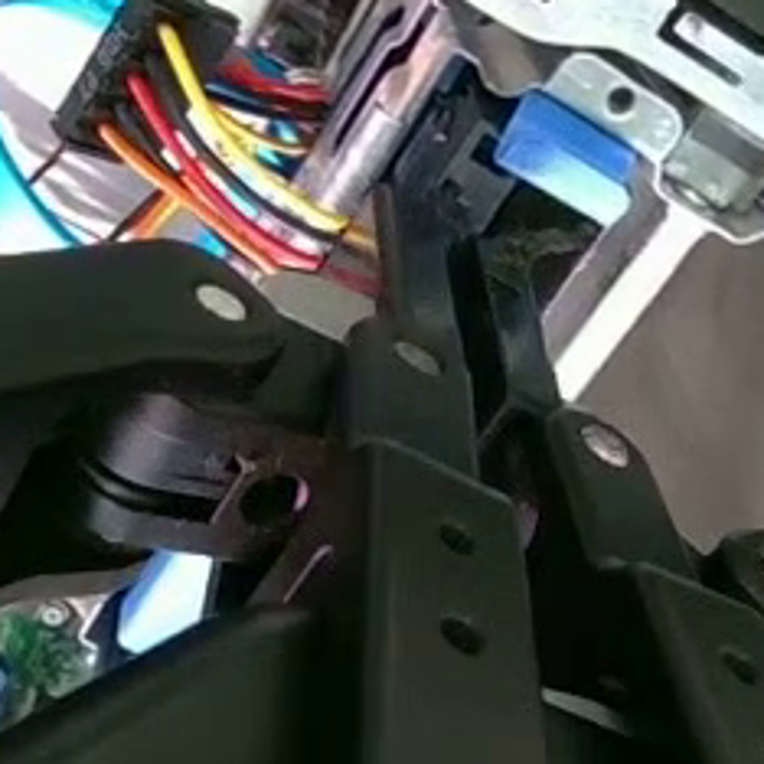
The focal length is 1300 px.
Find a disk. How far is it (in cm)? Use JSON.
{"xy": [556, 168], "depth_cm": 15.5}
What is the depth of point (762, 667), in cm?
9.4
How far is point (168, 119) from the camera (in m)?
0.174
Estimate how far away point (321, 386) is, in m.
0.123
